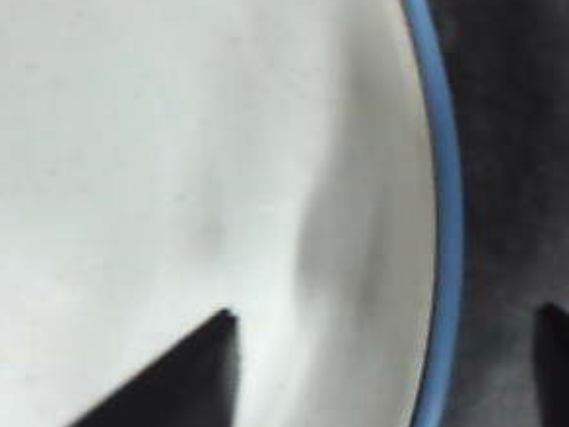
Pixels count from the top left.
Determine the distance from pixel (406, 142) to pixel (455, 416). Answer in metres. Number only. 0.050
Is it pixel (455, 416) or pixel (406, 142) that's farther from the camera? pixel (455, 416)
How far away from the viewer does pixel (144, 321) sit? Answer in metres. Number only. 0.151
